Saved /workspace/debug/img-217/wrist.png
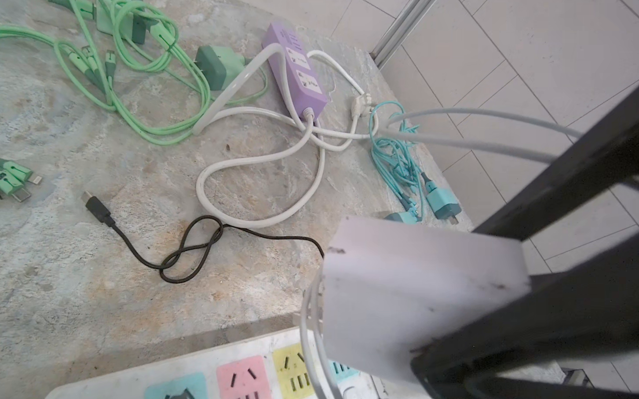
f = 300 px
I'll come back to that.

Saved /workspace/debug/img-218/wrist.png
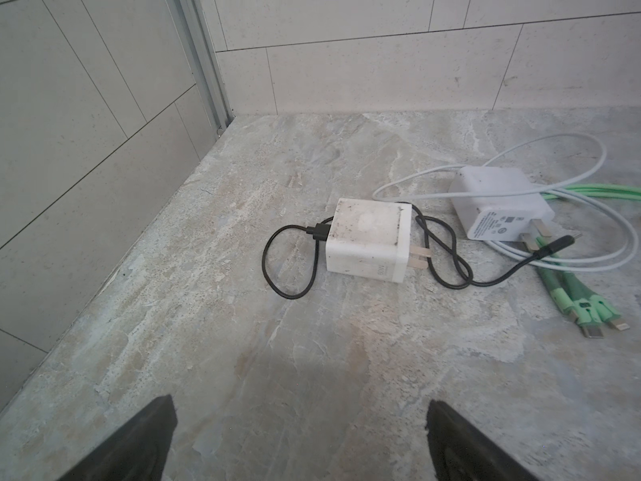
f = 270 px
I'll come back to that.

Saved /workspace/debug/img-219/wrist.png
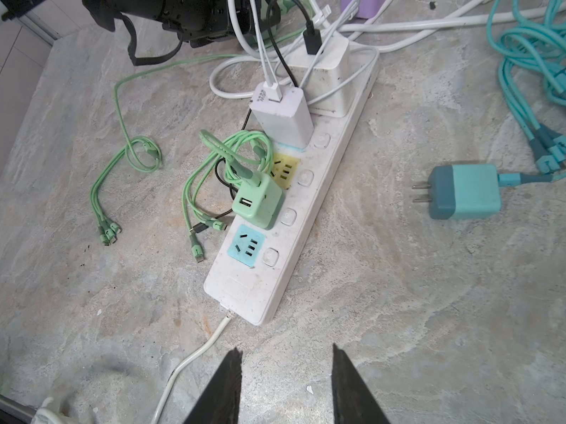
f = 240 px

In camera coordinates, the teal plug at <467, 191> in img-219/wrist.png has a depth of 198 millimetres.
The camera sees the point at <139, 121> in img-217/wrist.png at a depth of 259 millimetres.
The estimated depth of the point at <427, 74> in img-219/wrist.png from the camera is 272 millimetres.
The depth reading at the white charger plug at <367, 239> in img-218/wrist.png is 192 millimetres.
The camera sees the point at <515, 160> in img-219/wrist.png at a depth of 218 millimetres.
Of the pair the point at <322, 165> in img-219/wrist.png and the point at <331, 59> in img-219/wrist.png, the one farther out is the point at <322, 165> in img-219/wrist.png.
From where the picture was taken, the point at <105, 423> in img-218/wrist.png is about 152 millimetres away.
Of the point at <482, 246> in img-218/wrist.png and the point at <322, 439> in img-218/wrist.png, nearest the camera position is the point at <322, 439> in img-218/wrist.png.
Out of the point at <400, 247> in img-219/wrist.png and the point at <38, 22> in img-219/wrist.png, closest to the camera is the point at <400, 247> in img-219/wrist.png.
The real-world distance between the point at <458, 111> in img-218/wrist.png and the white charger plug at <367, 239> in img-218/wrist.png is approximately 268 millimetres.
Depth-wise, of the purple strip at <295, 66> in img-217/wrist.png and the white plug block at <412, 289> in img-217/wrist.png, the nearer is the white plug block.
